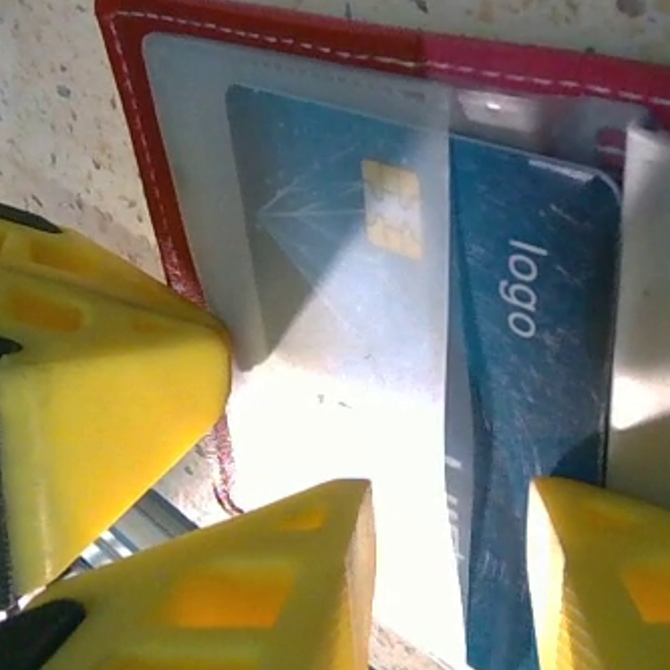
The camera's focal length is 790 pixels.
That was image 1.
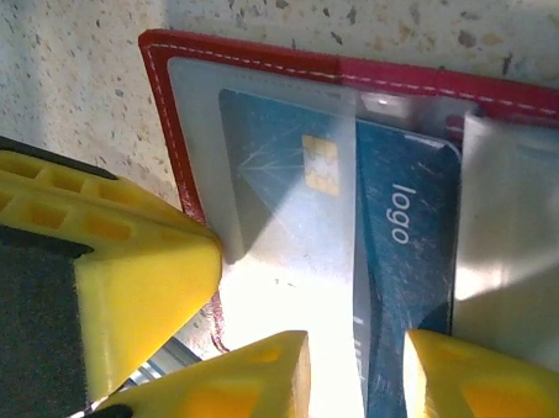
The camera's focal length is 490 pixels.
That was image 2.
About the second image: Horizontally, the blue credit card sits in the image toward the right.
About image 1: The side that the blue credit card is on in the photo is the right.
